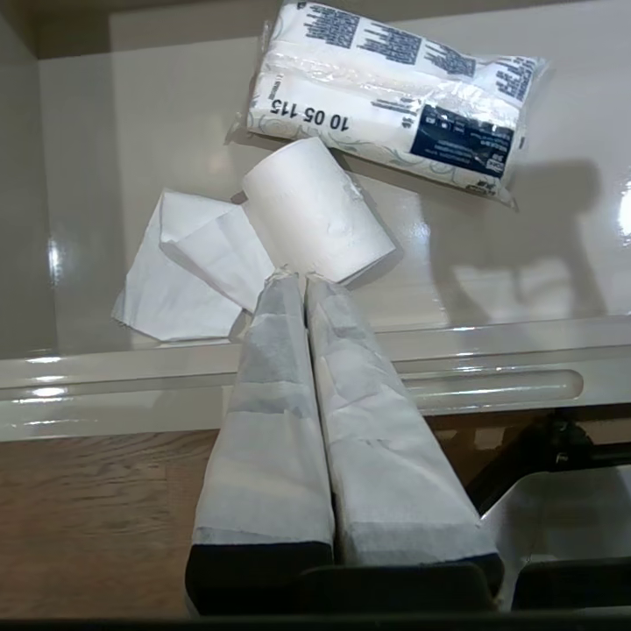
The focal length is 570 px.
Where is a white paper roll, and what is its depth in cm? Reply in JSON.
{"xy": [308, 207], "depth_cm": 39.1}
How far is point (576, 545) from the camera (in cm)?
56.4
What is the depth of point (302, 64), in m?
0.403
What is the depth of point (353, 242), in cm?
39.2
